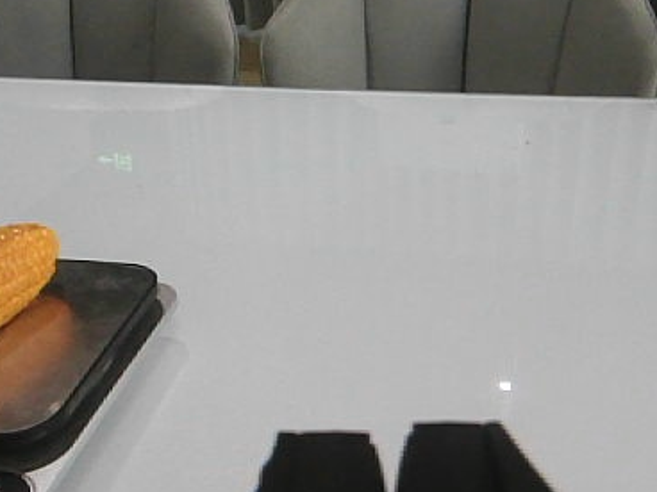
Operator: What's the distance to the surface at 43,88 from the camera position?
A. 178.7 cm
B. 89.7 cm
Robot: B.
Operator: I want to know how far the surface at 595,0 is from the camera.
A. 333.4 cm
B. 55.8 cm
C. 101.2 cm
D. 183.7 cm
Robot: C.
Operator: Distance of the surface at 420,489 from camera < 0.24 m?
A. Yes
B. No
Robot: A.
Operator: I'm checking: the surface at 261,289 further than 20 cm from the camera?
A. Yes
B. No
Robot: A.
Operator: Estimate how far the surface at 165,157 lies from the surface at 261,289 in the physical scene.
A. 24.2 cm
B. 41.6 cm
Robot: A.
